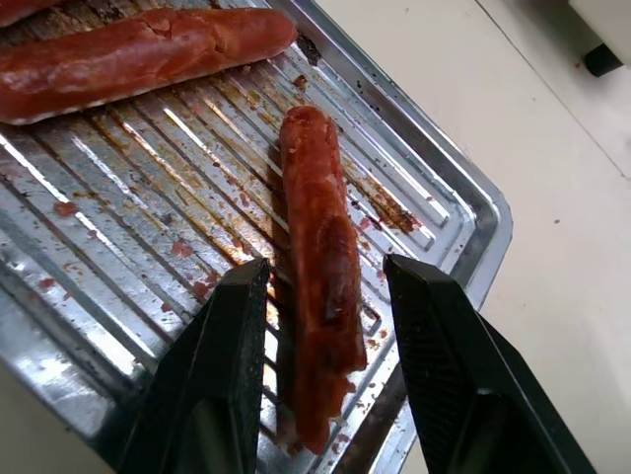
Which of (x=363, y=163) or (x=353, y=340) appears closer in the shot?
(x=353, y=340)

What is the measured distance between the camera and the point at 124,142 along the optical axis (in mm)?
113

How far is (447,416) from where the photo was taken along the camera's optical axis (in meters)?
0.065

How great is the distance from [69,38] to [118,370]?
8.5cm

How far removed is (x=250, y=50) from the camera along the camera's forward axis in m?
0.133

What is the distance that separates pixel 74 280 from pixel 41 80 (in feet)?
0.162

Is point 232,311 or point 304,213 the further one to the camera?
point 304,213

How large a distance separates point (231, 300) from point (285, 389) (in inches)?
1.58

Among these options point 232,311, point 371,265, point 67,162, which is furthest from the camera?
point 371,265

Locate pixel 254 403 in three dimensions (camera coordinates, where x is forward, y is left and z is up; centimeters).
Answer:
(8.0, 1.1, -3.4)

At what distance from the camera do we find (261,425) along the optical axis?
100 mm

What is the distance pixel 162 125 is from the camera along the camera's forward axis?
0.120 meters

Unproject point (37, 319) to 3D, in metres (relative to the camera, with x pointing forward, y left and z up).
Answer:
(0.084, 0.059, -0.018)

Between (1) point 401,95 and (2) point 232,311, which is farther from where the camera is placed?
(1) point 401,95

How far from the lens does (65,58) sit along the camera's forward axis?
0.097 m

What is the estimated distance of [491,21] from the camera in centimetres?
26.3

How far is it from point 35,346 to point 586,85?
0.362 meters

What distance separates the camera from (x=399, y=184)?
0.160m

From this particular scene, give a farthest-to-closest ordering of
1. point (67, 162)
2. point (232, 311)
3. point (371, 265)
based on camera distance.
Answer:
point (371, 265), point (67, 162), point (232, 311)

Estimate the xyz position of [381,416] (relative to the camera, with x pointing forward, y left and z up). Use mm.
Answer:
(111, -20, -51)

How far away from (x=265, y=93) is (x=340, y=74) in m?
0.040

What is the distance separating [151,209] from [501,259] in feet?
0.435

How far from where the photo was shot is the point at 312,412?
0.301 ft
